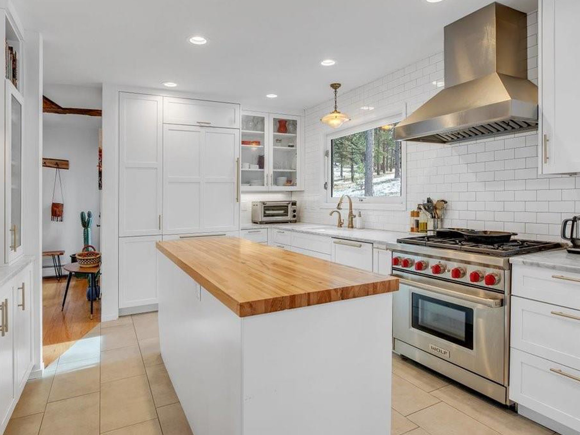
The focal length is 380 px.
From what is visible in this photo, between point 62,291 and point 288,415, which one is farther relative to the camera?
point 62,291

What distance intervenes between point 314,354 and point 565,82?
2.13 meters

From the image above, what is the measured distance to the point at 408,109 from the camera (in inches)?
145

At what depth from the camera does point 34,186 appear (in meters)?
2.80

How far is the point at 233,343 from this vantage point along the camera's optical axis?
4.43 feet

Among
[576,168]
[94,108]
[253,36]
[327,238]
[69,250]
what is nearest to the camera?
[576,168]

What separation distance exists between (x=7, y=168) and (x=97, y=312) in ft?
8.51

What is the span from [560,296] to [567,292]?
42 mm

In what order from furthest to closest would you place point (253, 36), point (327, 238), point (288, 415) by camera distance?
1. point (327, 238)
2. point (253, 36)
3. point (288, 415)

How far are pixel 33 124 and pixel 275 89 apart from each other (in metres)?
2.57

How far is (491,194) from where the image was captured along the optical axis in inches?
117

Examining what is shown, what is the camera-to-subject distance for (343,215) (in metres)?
4.82

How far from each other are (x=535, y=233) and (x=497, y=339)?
2.86 ft

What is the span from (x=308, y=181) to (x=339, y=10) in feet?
10.2

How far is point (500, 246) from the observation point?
2.40m

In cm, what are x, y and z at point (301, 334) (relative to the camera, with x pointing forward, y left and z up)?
(139, -4, -42)

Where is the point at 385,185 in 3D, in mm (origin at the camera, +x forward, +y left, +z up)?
(4200, -1055, 353)

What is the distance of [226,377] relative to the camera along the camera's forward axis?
1.43 meters

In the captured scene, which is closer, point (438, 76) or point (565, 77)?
point (565, 77)

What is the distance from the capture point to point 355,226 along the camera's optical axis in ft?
14.9

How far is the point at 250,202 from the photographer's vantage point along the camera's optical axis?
5.48 m

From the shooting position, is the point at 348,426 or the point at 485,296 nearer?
the point at 348,426

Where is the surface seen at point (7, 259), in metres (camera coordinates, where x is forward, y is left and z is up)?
(2.32, 1.72, -0.25)
